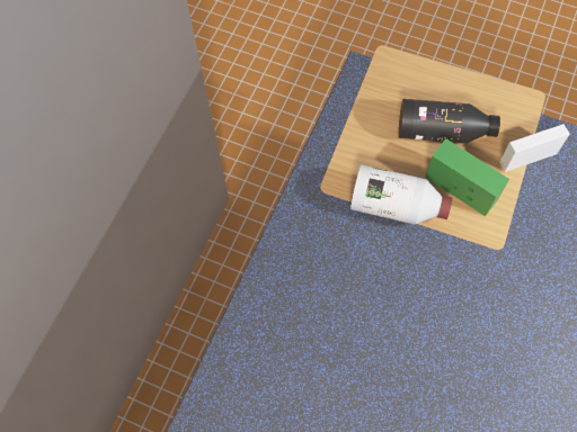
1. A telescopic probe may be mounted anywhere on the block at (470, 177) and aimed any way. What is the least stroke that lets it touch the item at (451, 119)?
~20 millimeters
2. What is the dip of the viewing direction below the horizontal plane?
~65°
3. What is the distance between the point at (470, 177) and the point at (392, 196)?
~103 millimeters
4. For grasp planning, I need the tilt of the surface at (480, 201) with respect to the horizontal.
~90°
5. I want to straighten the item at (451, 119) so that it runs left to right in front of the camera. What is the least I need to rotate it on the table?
~6°
